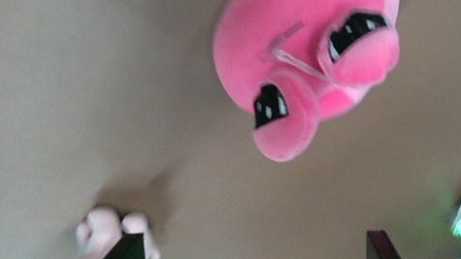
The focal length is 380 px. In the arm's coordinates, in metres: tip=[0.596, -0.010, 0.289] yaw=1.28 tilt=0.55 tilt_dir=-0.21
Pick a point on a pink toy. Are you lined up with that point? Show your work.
Pink toy: at (303, 31)
Where the gripper would land: (253, 39)
Error right in the image ≈ 0.038 m
Error up in the image ≈ 0.015 m
Image right, in the arm's axes = (cos(yaw), sin(yaw)) = (cos(1.28), sin(1.28)) = (0.287, 0.958)
Image up, in the arm's axes = (-sin(yaw), cos(yaw)) = (-0.958, 0.287)
Move = error right × image right + error up × image up = 0.038 × (0.287, 0.958) + 0.015 × (-0.958, 0.287) = (-0.003, 0.041) m
Goal = tip + move = (0.596, -0.010) + (-0.003, 0.041) = (0.593, 0.031) m
Length of the move = √((-0.003)² + 0.041²) = 0.041 m
Lined up (within 0.02 m)? 0.041 ≥ 0.02, so no
